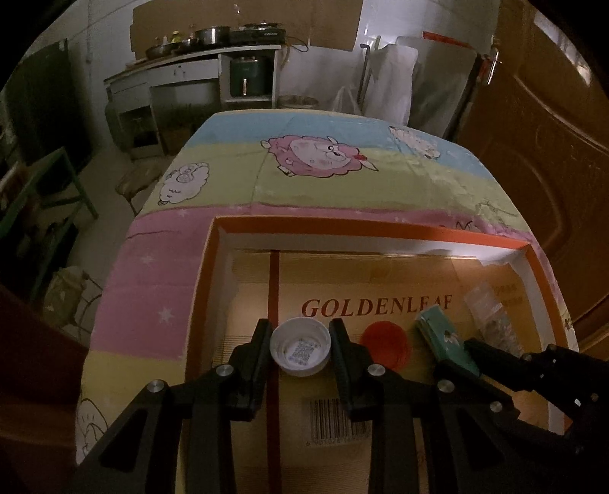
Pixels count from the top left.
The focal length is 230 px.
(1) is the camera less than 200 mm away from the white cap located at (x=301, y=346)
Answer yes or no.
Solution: yes
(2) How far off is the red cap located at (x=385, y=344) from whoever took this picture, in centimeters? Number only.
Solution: 11.5
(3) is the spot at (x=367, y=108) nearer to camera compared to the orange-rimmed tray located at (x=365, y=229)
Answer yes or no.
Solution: no
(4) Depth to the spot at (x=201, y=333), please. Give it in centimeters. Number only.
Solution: 10.7
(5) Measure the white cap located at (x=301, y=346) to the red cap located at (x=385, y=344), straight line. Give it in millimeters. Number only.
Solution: 45
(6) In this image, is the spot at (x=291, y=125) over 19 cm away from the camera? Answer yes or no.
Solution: yes
